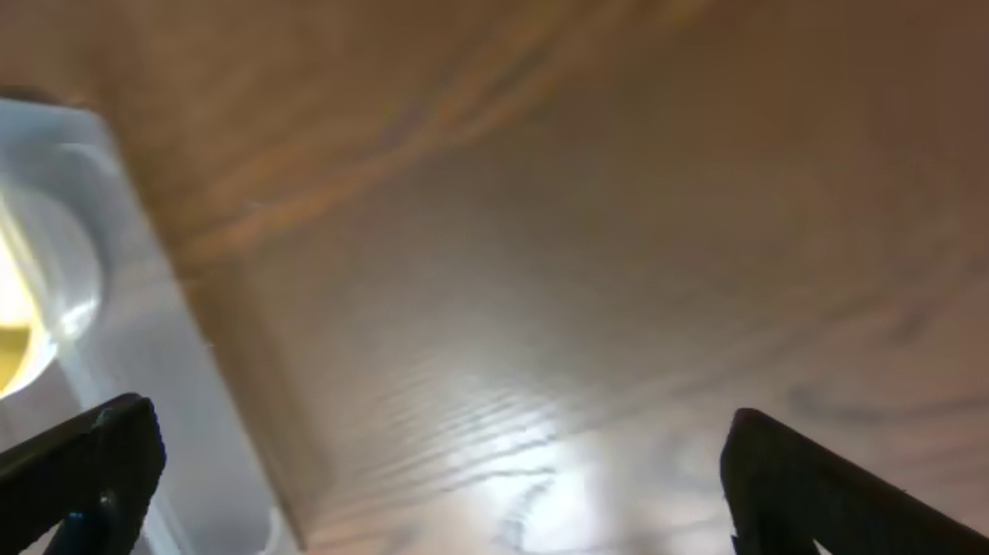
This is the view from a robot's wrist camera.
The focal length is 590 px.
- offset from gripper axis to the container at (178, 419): Left by 15 centimetres and down by 17 centimetres
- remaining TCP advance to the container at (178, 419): 20 centimetres
